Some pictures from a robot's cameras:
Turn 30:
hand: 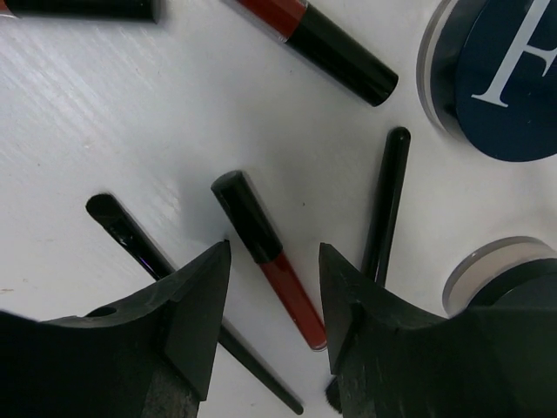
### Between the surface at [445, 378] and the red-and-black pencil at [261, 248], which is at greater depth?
the red-and-black pencil at [261, 248]

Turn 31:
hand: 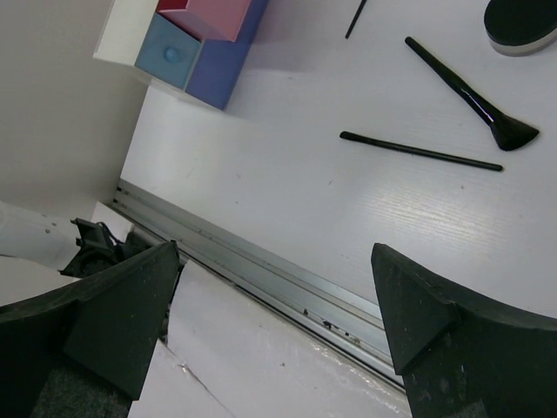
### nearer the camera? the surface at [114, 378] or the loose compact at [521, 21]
the surface at [114, 378]

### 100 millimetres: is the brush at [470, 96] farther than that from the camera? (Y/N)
Y

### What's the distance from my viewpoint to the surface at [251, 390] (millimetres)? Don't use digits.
four hundred twenty-six millimetres

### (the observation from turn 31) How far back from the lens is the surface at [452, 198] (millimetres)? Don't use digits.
three hundred twenty-two millimetres

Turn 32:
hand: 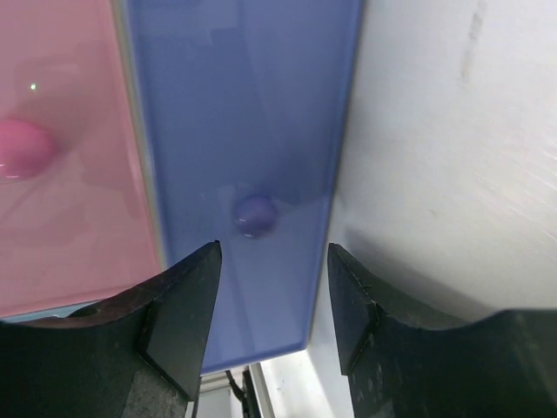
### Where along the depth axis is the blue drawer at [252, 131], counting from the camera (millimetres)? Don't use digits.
one hundred twenty-six millimetres

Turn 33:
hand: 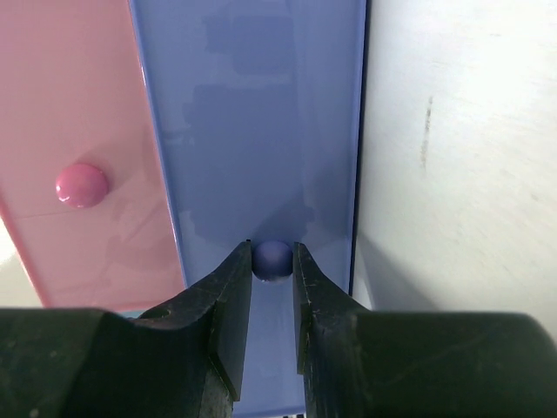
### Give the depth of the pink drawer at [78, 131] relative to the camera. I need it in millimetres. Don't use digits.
one hundred forty-one millimetres

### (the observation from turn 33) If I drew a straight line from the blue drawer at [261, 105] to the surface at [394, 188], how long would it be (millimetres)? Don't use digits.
fifty-seven millimetres

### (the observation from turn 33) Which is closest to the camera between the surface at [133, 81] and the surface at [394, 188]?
the surface at [394, 188]

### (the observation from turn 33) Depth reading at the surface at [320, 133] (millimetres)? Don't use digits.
one hundred thirty millimetres

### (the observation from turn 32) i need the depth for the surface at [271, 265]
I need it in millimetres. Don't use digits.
one hundred sixty-eight millimetres

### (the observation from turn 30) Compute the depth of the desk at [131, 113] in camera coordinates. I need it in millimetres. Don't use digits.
one hundred nineteen millimetres

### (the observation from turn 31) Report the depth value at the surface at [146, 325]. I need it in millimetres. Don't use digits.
one hundred eighteen millimetres

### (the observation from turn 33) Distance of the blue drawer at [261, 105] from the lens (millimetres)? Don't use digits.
one hundred twenty-four millimetres

